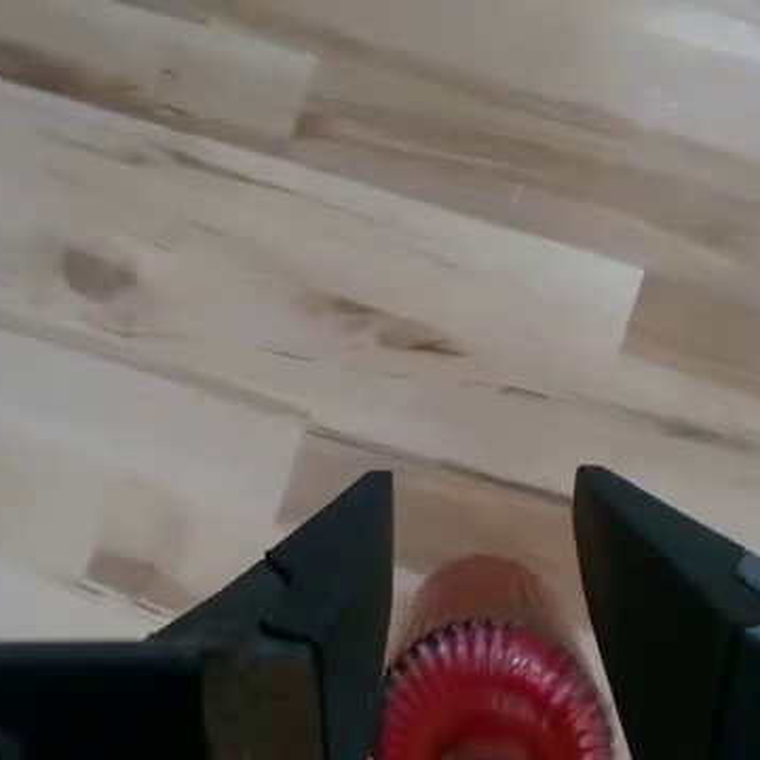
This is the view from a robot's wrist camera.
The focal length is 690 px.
horizontal and vertical fingertip correction for the red ribbed vase at 490,680 (centimeters; use signs: + is left and down)	[-1, +6]
